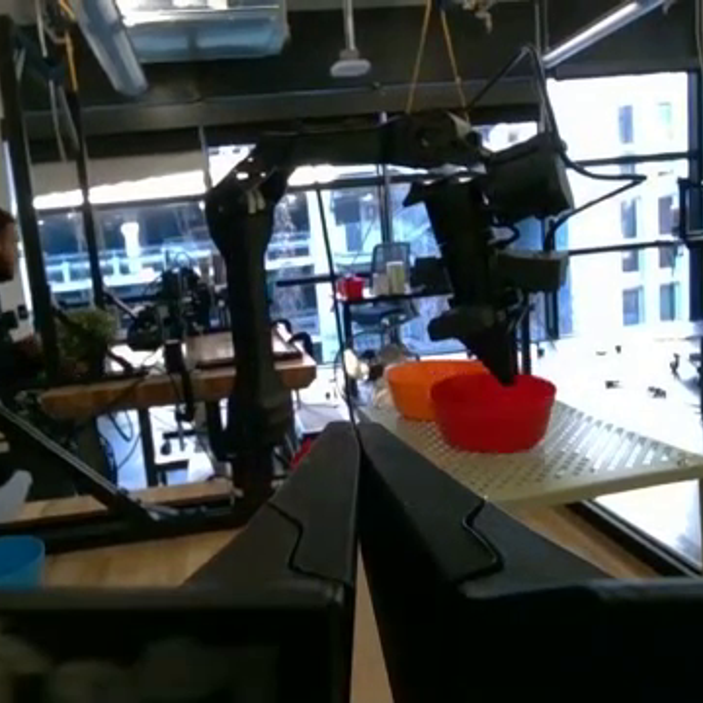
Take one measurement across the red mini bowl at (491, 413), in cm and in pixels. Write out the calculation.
Real size ≈ 10.5 cm
Edge pixels: (434, 413), (549, 413)
Size in the image = 549 − 434 = 115 px
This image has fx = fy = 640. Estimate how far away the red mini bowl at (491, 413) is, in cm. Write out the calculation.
Distance from the camera = focal length × real size / size in the image = 640 × 10.5 / 115 = 58.4 cm
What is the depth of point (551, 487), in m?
0.488
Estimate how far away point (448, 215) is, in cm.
60.6
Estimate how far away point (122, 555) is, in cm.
74.1
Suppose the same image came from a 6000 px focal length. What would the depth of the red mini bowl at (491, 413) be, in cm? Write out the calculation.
Distance from the camera = focal length × real size / size in the image = 6000 × 10.5 / 115 = 547.8 cm
